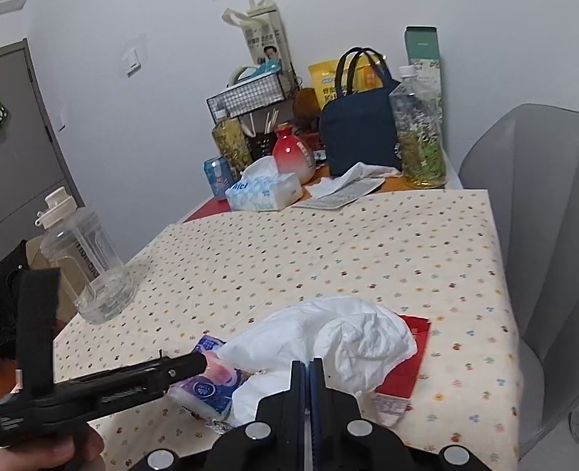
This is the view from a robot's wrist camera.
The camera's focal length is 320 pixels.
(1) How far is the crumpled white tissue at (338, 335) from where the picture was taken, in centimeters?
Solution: 13.7 centimeters
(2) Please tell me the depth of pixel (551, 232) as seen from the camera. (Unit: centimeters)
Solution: 43.1 centimeters
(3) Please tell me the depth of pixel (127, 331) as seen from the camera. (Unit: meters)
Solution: 0.402 meters
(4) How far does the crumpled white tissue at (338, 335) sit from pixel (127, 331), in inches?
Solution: 15.0 inches
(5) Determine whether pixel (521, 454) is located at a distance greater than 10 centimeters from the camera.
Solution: Yes
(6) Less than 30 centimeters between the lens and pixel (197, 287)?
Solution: No
